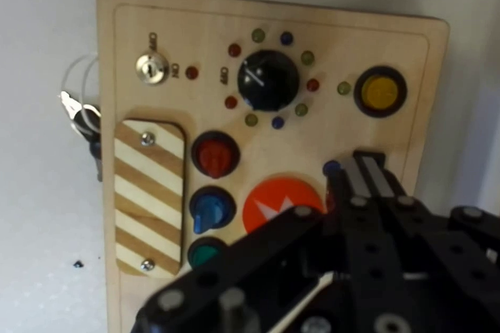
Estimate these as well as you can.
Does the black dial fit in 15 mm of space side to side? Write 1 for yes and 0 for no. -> 0
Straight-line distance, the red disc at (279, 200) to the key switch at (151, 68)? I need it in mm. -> 83
